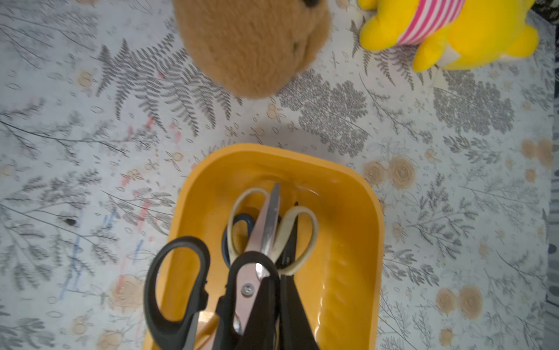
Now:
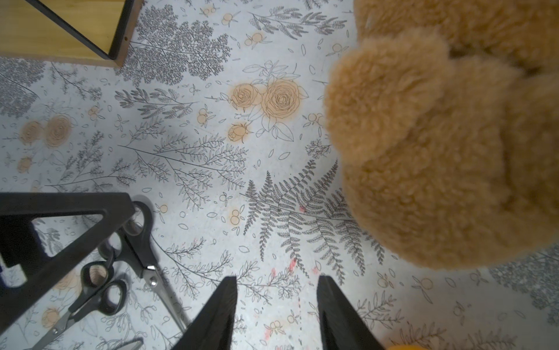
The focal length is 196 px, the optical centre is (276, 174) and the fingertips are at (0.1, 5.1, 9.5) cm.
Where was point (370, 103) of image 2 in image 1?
out of view
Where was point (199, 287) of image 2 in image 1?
[40, 147]
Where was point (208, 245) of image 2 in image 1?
[50, 106]
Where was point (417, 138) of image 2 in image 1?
out of view
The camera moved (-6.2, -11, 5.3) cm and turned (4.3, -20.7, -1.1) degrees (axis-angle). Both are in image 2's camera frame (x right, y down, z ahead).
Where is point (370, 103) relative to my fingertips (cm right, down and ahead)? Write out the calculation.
Same point in image 1: out of view, so can't triangulate
Estimated depth ≈ 9.7 cm
Right of the camera ≈ 4.6 cm
Down from the camera ≈ -3.3 cm
From the fingertips = (right, down, depth) - fingertips = (4.6, -3.3, 9.7) - (0.1, 5.1, 9.5) = (4.5, -8.4, 0.2) cm
If I closed now, would that point be between the fingertips? no
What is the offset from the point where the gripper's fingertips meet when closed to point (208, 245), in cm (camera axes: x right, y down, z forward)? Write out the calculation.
Same point in image 1: (50, 106)
Lens distortion: small, but non-square pixels can throw off triangulation
Estimated depth ≈ 19.2 cm
Right of the camera ≈ -6.7 cm
Down from the camera ≈ 6.4 cm
From the fingertips = (right, down, depth) - fingertips = (-6.7, 6.4, 19.2) - (0.1, 5.1, 9.5) = (-6.8, 1.3, 9.7) cm
If I closed now, would that point be between the fingertips? no
